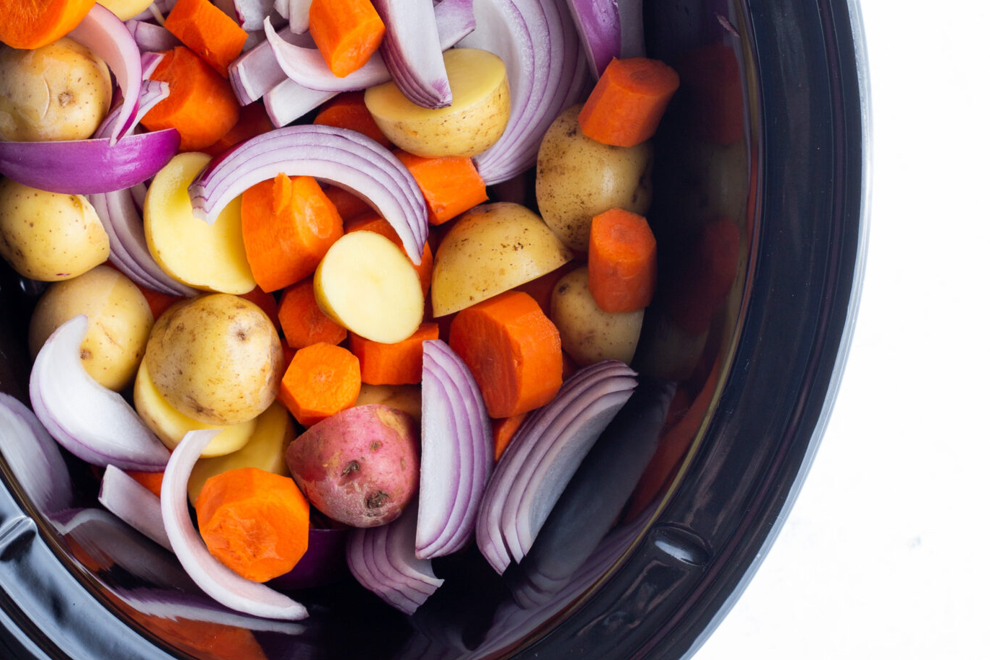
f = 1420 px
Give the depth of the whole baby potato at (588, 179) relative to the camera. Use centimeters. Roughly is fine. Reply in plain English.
The distance between the lens and the whole baby potato at (588, 179) is 40 cm.
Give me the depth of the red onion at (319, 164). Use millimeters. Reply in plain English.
From the viewpoint of this photo, the red onion at (319, 164) is 403 mm away.
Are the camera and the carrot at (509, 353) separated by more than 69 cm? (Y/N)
N
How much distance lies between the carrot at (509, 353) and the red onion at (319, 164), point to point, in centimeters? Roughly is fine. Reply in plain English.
Between the carrot at (509, 353) and the red onion at (319, 164), the distance is 8 cm.
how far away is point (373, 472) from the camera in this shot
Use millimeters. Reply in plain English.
Point (373, 472) sits 394 mm from the camera.
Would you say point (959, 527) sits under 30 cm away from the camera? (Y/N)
N
